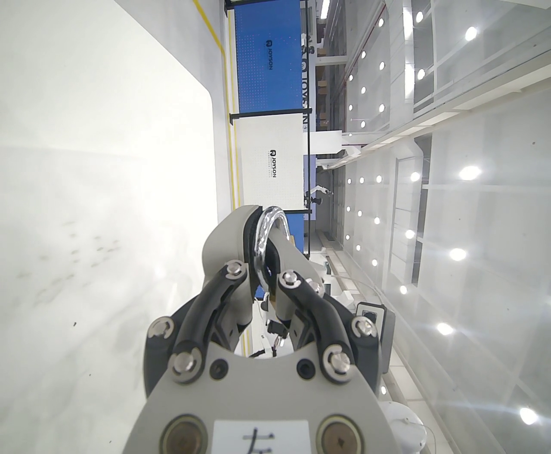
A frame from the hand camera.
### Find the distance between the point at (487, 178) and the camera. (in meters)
I'd estimate 3.309 m.

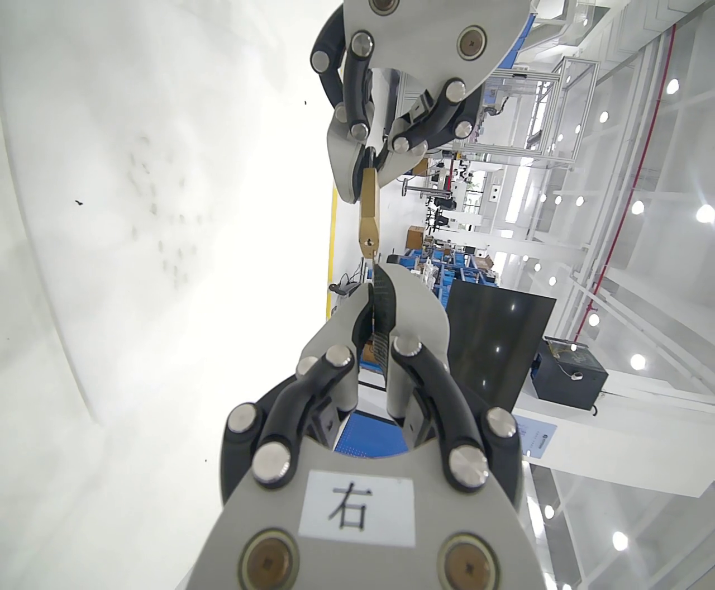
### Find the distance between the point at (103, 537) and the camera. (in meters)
I'd estimate 0.200 m.

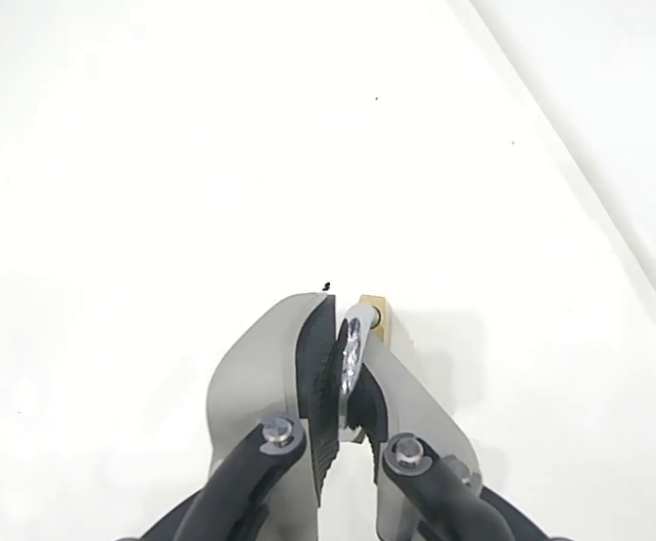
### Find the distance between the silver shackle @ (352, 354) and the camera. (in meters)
I'd estimate 0.116 m.

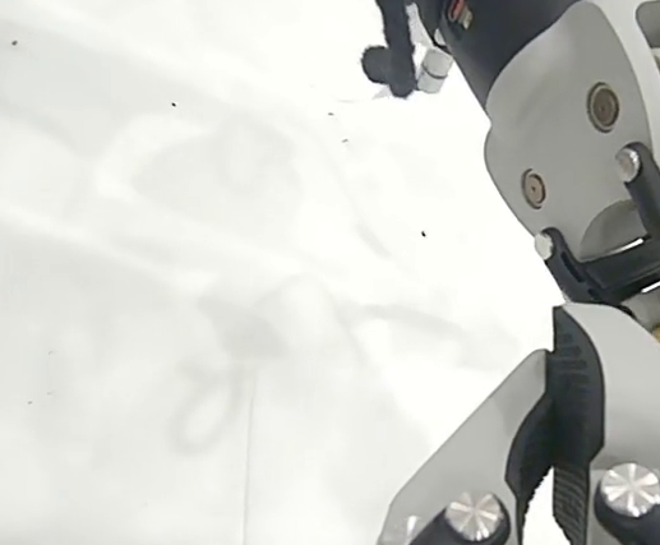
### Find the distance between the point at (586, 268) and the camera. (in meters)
I'd estimate 0.166 m.

